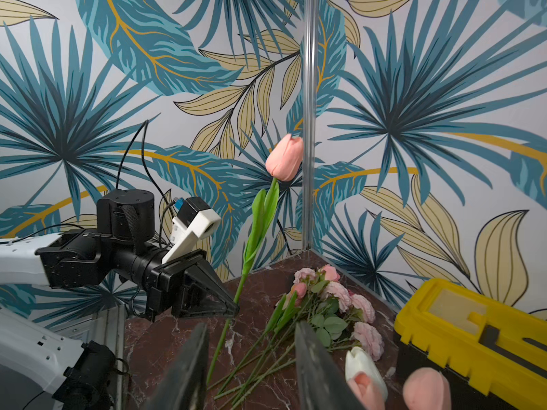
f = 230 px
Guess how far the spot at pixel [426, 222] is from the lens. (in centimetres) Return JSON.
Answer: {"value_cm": 62.8}
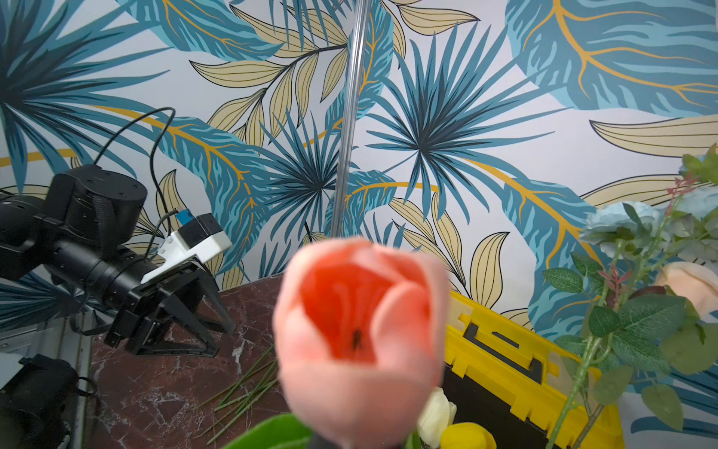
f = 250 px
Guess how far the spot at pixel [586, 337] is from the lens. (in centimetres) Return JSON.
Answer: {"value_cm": 29.2}
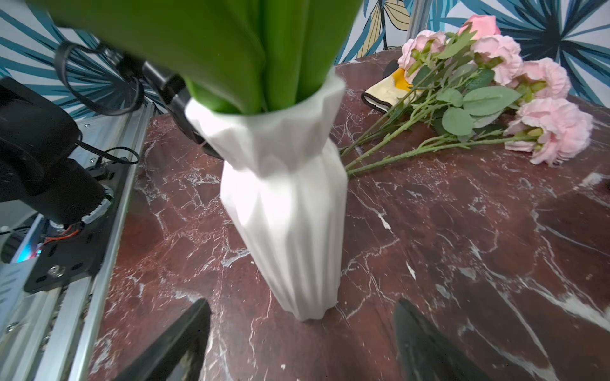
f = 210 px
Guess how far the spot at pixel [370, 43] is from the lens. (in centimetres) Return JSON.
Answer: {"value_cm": 60.6}
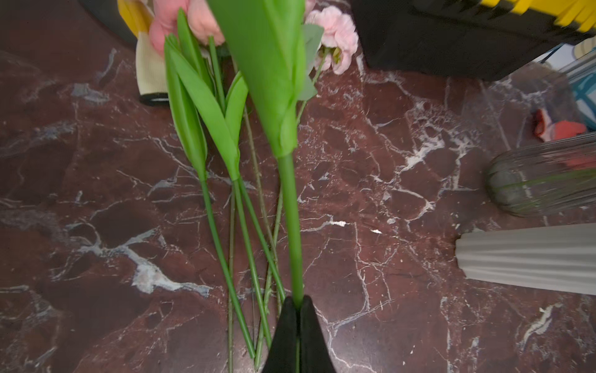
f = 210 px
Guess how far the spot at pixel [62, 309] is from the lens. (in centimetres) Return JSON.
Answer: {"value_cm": 16.7}
